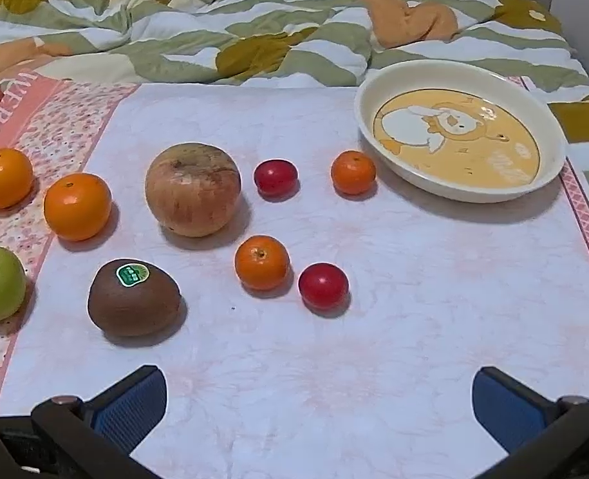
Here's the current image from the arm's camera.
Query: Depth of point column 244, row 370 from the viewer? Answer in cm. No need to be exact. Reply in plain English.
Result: From the viewpoint of this photo, point column 244, row 370 is 30 centimeters away.
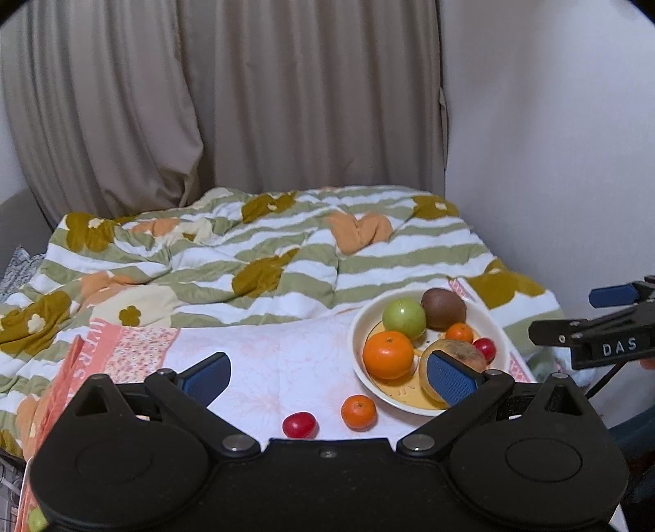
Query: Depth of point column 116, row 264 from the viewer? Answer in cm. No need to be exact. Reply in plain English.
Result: From the viewpoint of this photo, point column 116, row 264 is 85 centimeters away.
